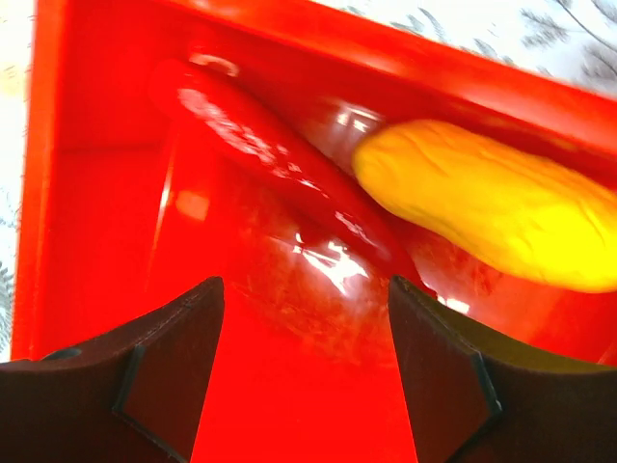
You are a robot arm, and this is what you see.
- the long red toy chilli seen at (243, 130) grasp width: 1.0 in
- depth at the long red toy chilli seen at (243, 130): 6.6 in
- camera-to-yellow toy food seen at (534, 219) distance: 5.4 in
